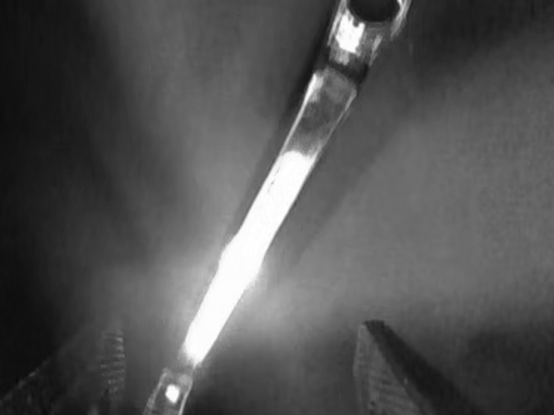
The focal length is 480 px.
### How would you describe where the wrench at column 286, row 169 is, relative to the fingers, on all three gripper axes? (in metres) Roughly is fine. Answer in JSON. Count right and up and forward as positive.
{"right_m": 0.01, "up_m": 0.02, "forward_m": 0.04}

